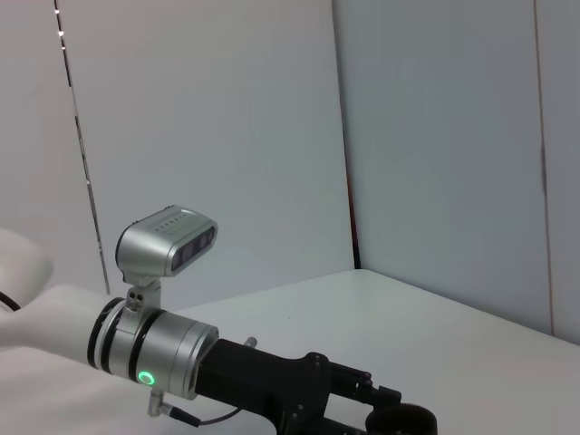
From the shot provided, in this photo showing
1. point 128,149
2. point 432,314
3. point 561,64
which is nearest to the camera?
point 561,64

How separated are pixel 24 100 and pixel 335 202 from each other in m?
0.483

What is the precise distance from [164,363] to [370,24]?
1.981 ft

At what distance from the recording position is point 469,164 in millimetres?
672

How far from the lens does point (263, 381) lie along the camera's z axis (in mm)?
367

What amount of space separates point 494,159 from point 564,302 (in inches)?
6.83

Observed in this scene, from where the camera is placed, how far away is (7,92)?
0.700m

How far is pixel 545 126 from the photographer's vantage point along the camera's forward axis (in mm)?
564

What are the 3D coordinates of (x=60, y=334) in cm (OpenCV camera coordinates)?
(-16.5, 8.1, 38.7)

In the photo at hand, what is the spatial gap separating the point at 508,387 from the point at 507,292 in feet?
0.592

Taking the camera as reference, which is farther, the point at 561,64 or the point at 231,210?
the point at 231,210

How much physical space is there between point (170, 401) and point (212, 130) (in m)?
0.416

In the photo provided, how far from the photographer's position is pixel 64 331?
387 millimetres

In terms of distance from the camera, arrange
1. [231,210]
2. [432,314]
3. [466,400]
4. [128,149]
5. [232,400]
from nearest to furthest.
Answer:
[232,400] < [466,400] < [432,314] < [128,149] < [231,210]

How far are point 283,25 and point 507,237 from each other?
46.1cm

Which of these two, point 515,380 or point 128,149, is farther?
point 128,149

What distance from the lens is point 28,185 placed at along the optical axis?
72.6 cm

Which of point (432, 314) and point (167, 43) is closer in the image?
point (432, 314)

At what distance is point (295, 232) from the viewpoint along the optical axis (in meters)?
0.901

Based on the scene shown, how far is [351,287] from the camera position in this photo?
849mm

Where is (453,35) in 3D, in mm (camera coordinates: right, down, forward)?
(186, -217, 656)

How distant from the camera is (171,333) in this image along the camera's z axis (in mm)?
388

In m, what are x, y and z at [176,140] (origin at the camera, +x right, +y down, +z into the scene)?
(-0.174, -0.114, 0.798)
